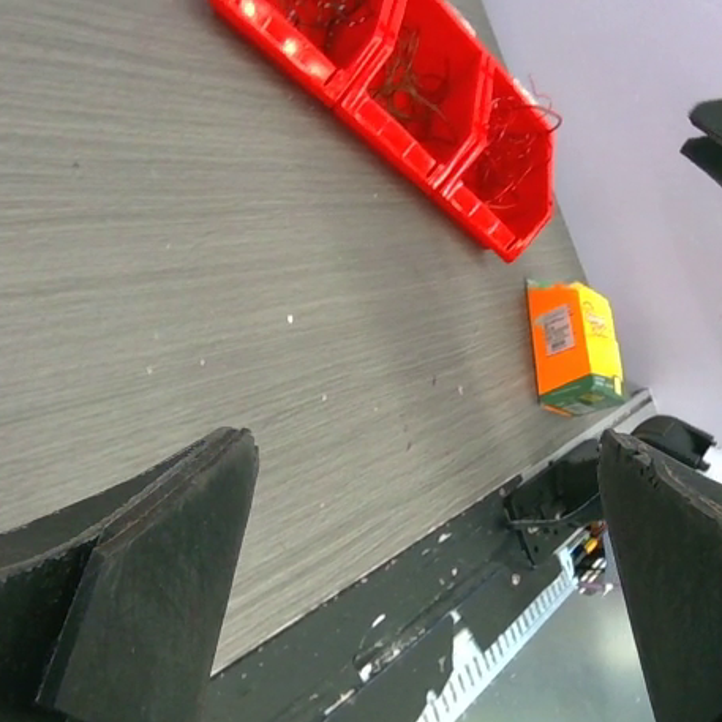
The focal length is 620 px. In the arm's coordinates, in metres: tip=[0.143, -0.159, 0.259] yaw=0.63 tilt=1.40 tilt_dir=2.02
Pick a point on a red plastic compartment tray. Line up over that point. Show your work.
Red plastic compartment tray: at (327, 75)
Spot straight below the gripper: (67, 555)
Gap right in the picture ≈ 0.091 m
Gap up in the picture ≈ 0.381 m
Picture right, in the arm's axes = (cos(yaw), sin(yaw)) = (cos(0.63), sin(0.63)) = (0.808, 0.589)
Picture up, in the arm's axes = (-sin(yaw), cos(yaw)) = (-0.589, 0.808)
Move = gap right × picture right + gap up × picture up = 0.091 × (0.808, 0.589) + 0.381 × (-0.589, 0.808) = (-0.151, 0.361) m
Target = tip + move = (0.143, -0.159) + (-0.151, 0.361) = (-0.008, 0.202) m
Length of the move = √((-0.151)² + 0.361²) = 0.391 m
Lined up before the move (within 0.02 m)? 0.391 ≥ 0.02, so no
